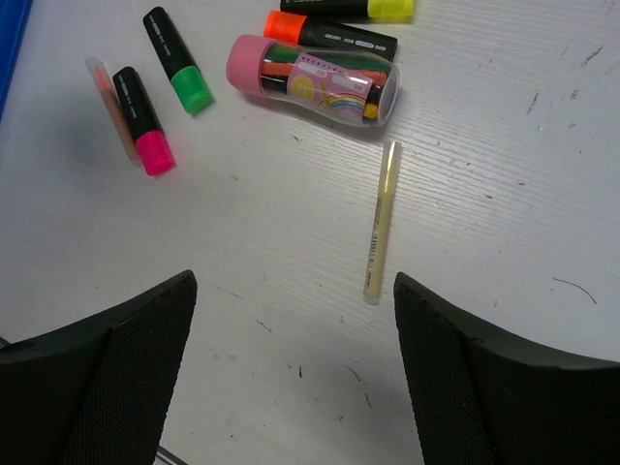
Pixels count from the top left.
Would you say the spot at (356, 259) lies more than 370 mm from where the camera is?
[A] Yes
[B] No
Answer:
B
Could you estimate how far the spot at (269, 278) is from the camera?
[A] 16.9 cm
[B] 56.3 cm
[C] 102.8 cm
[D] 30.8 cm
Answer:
D
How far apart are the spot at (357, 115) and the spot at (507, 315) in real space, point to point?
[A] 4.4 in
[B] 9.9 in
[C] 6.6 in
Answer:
C
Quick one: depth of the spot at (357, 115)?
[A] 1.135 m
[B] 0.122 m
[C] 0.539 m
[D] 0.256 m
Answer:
D
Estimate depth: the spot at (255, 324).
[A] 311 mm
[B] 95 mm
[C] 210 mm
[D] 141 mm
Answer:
A
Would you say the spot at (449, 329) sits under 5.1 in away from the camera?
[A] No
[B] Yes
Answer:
B
